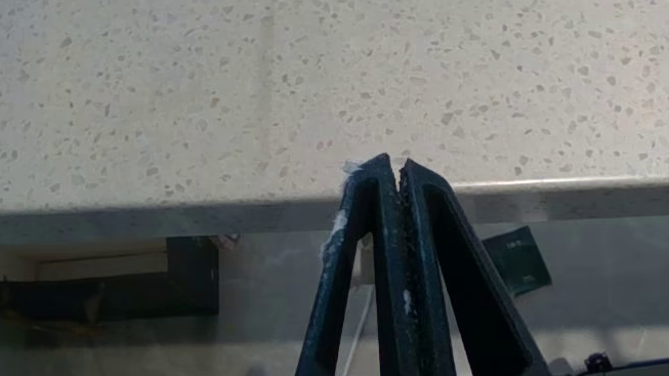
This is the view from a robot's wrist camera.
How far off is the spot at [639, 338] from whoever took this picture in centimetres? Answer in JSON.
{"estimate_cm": 103.5}
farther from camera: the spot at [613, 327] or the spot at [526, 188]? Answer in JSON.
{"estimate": "spot at [613, 327]"}
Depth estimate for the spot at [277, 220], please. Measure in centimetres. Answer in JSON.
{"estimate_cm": 26.0}
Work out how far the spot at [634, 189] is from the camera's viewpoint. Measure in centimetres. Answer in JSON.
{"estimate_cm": 23.8}
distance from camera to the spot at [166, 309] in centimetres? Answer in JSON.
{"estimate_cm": 105.7}
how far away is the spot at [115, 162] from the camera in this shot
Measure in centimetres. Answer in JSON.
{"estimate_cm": 25.9}
